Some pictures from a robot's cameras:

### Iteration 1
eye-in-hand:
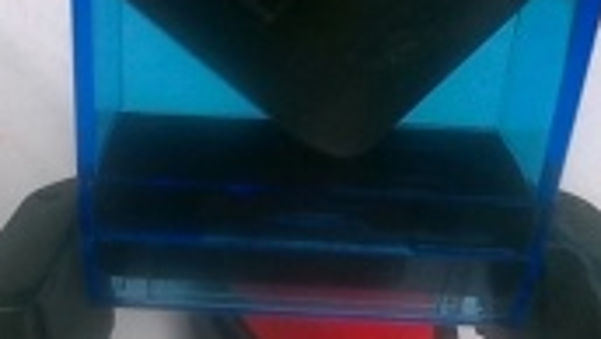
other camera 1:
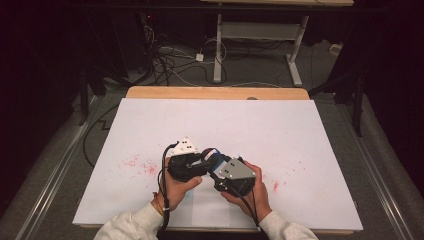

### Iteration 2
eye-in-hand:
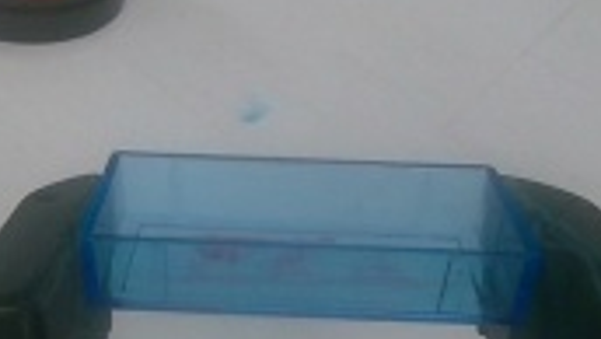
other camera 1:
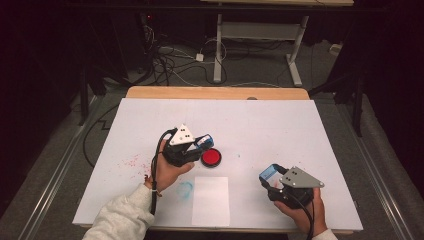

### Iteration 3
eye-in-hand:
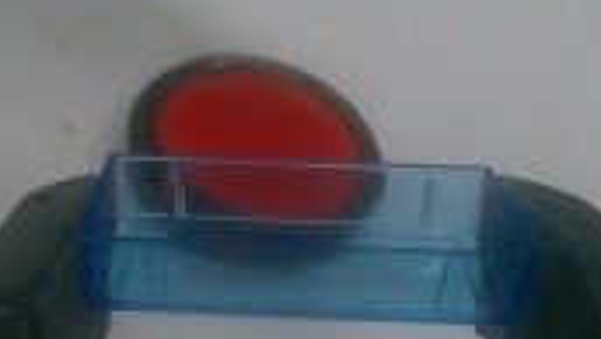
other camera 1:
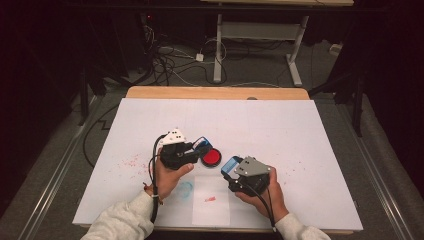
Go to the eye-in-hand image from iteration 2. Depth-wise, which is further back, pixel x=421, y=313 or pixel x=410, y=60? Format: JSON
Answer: {"value": "pixel x=410, y=60"}
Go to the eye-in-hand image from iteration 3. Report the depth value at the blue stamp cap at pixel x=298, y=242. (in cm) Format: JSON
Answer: {"value_cm": 7.5}
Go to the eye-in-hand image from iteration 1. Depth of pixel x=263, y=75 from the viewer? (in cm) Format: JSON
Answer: {"value_cm": 6.1}
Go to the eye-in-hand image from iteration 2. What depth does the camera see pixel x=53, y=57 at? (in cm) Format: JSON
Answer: {"value_cm": 23.5}
